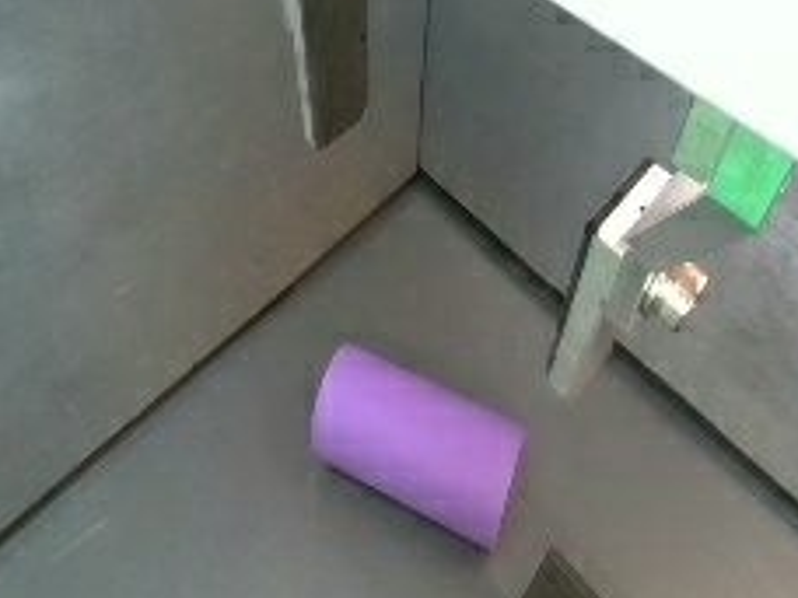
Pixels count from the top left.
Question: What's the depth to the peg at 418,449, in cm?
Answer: about 26.4 cm

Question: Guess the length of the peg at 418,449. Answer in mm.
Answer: about 98 mm

